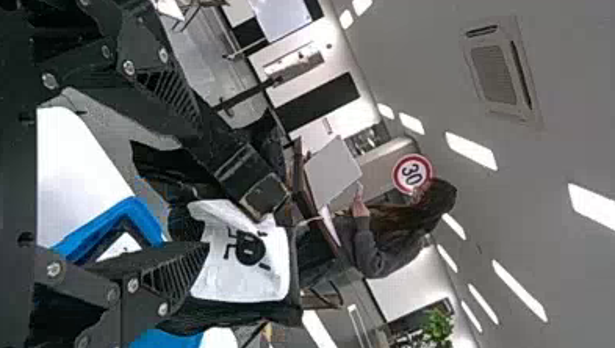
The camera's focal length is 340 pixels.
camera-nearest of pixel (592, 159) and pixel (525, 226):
pixel (592, 159)
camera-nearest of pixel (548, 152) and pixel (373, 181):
pixel (548, 152)
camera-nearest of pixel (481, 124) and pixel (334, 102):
pixel (481, 124)
